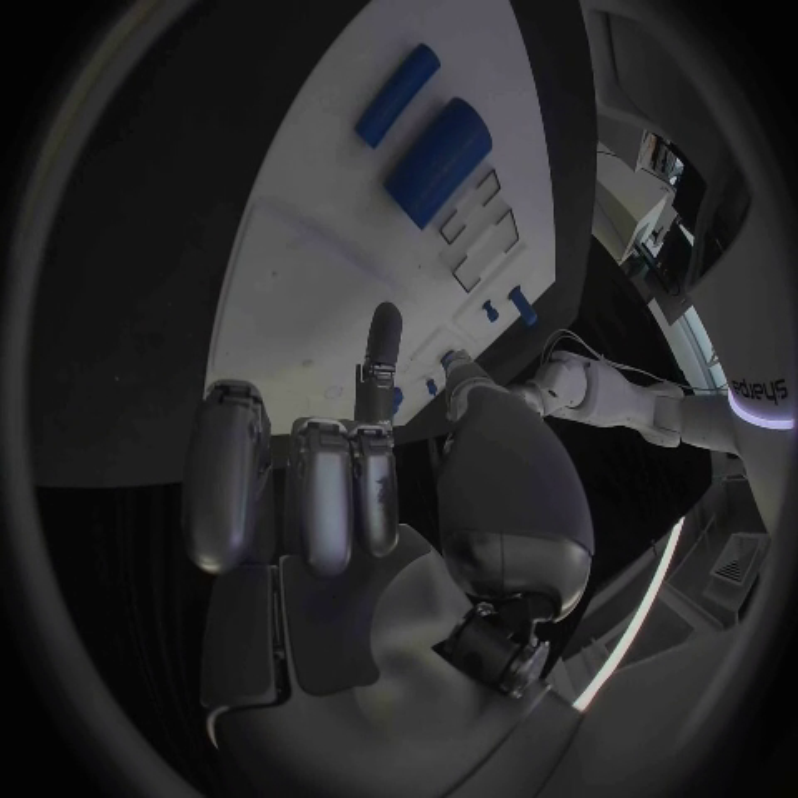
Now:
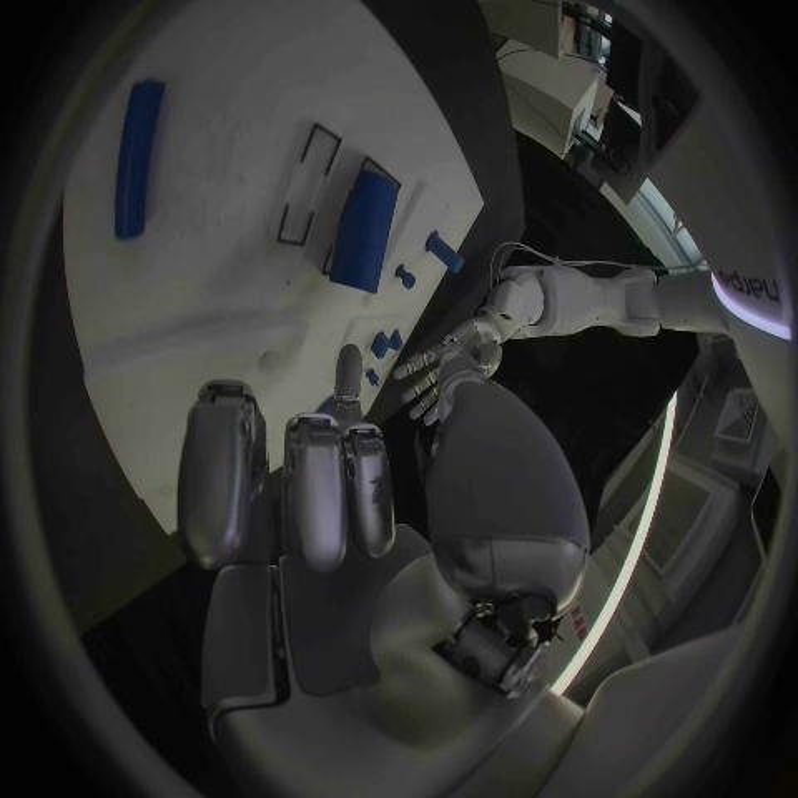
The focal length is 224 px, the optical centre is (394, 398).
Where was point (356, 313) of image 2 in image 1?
[444, 323]
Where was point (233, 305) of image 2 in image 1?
[382, 253]
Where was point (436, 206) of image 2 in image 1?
[526, 267]
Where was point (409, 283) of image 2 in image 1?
[493, 317]
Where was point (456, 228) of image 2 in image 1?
[533, 289]
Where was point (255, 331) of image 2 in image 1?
[389, 284]
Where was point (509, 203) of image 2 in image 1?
[572, 289]
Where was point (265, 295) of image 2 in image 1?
[404, 262]
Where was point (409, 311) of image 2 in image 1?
[481, 340]
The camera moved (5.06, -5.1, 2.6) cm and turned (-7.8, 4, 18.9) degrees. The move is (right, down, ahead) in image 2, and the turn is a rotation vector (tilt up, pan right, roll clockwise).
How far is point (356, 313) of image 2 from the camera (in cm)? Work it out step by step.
Same point in image 1: (444, 323)
Lens distortion: too large to triangulate
Depth ≈ 21.9 cm
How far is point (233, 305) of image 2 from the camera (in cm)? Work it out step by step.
Same point in image 1: (382, 253)
Lens distortion: too large to triangulate
Depth ≈ 11.4 cm
